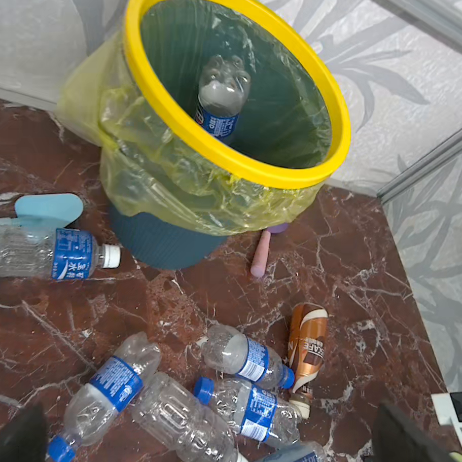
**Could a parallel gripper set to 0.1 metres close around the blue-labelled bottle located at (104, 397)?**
yes

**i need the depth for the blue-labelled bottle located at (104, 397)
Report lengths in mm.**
Estimated at 394 millimetres.

